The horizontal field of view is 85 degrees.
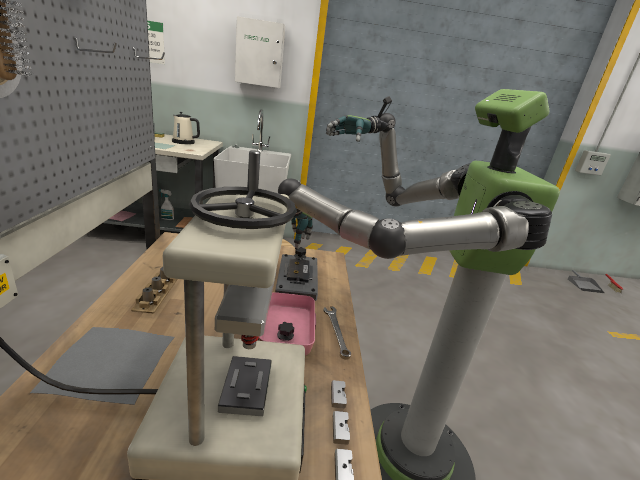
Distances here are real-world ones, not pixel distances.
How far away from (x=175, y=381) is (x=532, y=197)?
0.95m

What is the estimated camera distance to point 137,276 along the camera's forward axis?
1069 millimetres

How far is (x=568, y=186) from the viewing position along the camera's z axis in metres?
3.39

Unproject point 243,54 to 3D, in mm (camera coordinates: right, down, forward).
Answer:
(-604, -1465, 2751)

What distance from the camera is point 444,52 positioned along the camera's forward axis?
307.7 cm

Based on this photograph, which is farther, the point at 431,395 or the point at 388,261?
the point at 388,261

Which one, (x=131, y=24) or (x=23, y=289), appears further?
(x=23, y=289)

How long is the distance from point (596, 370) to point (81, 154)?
9.955 ft

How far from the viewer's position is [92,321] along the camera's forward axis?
0.87m

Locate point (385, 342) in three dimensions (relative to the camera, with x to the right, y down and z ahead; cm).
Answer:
(43.2, 67.6, 229.7)

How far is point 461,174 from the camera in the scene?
1233 mm

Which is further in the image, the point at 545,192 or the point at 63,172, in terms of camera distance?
the point at 545,192

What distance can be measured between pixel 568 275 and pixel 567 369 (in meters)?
1.76

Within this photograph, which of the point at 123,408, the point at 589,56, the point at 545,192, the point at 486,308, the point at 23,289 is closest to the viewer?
the point at 123,408

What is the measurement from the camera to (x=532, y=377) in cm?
218.3

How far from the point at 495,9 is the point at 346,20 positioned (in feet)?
4.14

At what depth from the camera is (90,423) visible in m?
0.63

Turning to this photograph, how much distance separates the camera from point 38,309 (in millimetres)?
2140

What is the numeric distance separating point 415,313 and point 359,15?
8.247 feet

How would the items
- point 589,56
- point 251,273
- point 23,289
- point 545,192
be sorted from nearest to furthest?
point 251,273
point 545,192
point 23,289
point 589,56

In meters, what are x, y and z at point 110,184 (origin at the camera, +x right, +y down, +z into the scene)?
(-0.574, -0.152, 0.954)

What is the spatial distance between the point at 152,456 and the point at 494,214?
834 mm

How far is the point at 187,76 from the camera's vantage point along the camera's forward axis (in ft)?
9.67
